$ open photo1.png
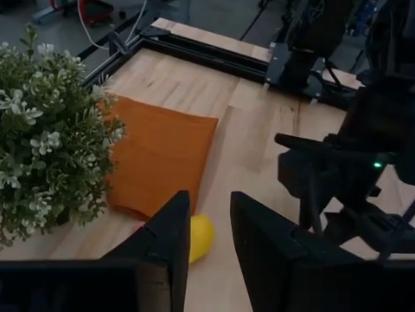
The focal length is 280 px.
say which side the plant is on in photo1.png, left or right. left
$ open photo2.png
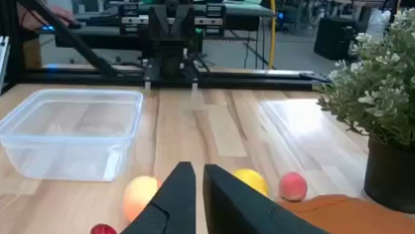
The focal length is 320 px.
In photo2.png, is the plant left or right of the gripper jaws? right
